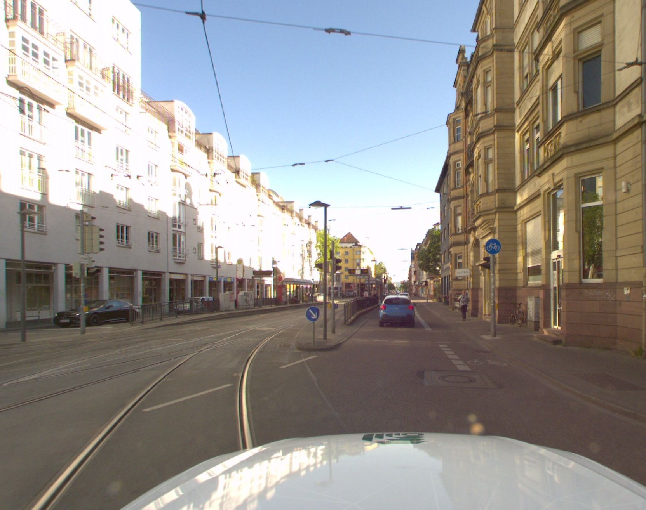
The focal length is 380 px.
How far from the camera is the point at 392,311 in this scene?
1643 centimetres

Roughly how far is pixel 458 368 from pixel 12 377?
300 inches

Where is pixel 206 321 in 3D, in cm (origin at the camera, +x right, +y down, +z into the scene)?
(-617, 371, 2206)

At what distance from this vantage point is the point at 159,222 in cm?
3441

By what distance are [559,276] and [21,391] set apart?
1245 cm

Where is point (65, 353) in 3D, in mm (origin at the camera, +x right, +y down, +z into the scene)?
(-6013, 2399, 10087)

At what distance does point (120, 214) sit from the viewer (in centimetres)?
3016

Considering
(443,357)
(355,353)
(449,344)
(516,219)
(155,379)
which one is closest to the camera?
(155,379)

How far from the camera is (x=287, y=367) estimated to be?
678 cm

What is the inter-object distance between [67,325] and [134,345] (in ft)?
43.5

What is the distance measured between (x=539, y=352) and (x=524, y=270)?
9.45 m

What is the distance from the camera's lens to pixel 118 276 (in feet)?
112

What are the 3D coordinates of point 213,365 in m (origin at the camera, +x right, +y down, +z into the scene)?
(-1.97, 2.07, 7.37)

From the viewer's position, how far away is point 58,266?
82.4 ft

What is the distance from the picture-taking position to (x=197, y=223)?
4067cm

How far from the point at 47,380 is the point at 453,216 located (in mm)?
29662

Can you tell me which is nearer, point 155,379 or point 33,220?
point 155,379

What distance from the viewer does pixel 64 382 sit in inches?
250

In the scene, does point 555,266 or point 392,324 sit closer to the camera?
point 555,266

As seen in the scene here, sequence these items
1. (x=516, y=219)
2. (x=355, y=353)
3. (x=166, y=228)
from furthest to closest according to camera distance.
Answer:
(x=166, y=228)
(x=516, y=219)
(x=355, y=353)

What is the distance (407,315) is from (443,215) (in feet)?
108

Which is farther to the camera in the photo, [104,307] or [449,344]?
[104,307]

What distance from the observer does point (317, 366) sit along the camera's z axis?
681 cm
